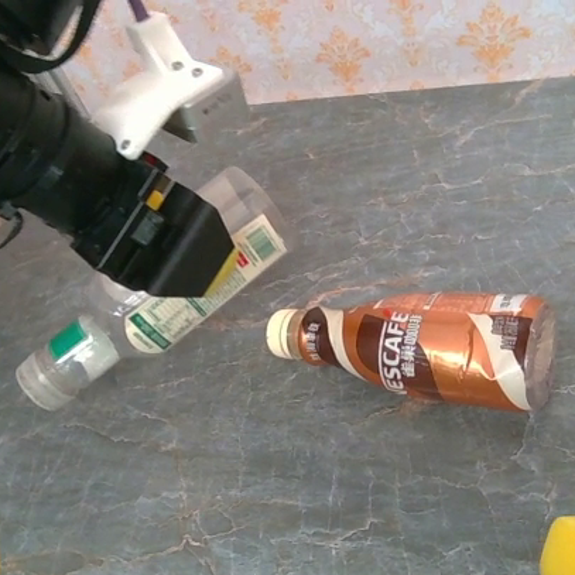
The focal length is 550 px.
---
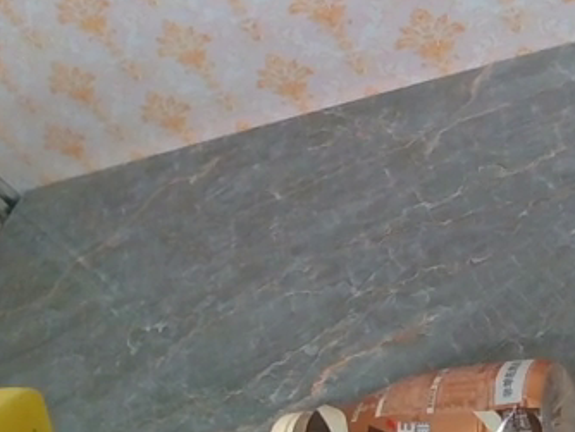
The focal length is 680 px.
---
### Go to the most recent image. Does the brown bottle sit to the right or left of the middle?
right

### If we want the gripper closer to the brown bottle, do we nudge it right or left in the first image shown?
right

